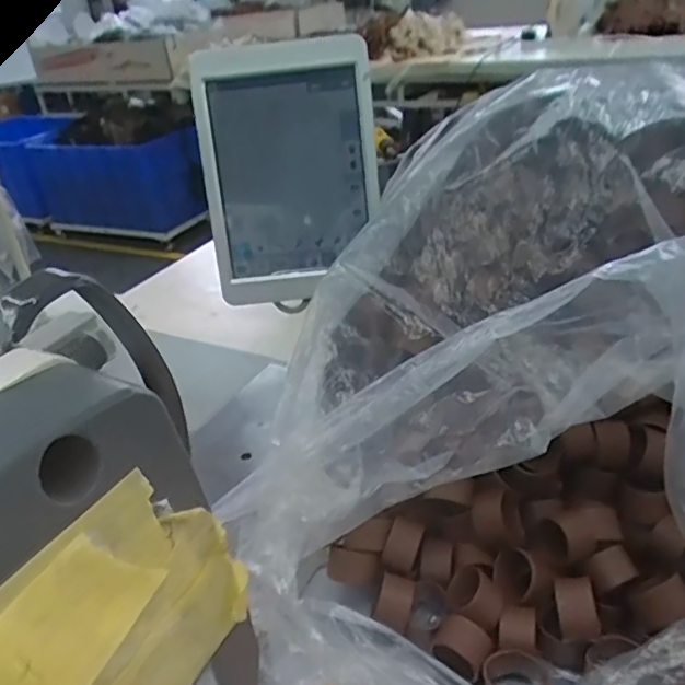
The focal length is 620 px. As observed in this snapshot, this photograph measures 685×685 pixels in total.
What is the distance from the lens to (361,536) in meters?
0.358

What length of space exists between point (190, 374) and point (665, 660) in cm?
43.9

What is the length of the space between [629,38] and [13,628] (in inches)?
95.97

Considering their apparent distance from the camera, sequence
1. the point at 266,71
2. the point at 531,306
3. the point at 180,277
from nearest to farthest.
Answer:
the point at 531,306 < the point at 266,71 < the point at 180,277

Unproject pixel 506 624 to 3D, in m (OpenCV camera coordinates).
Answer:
(0.084, 0.145, 0.322)

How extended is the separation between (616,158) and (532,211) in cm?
5.1

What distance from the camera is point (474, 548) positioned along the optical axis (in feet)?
1.173

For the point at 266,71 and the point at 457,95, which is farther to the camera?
the point at 457,95

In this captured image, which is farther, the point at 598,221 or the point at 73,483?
the point at 598,221

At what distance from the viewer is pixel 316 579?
356 mm

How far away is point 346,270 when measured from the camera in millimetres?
352

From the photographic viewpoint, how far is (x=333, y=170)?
1.754 ft

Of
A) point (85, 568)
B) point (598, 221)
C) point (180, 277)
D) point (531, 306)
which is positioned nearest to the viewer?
point (85, 568)

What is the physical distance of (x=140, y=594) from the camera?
0.130 metres

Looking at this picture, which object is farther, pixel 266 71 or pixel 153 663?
pixel 266 71

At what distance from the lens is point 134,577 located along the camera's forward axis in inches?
5.06

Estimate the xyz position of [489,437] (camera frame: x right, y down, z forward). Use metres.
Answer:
(0.078, 0.050, 0.331)

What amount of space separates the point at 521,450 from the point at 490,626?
3.70 inches

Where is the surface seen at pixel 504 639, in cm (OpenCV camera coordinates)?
(8.3, 15.1, 31.8)

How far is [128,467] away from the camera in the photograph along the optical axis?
12.7cm

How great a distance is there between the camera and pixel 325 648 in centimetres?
29.7

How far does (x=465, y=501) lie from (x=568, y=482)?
0.222 ft

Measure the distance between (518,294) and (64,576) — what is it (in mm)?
300
